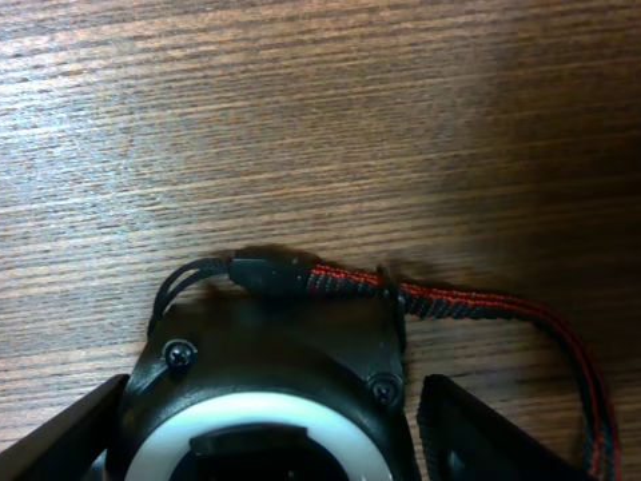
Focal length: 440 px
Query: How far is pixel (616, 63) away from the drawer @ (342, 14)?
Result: I can't tell, because I don't see any drawer.
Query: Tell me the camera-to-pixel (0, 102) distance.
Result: roughly 8.4 cm
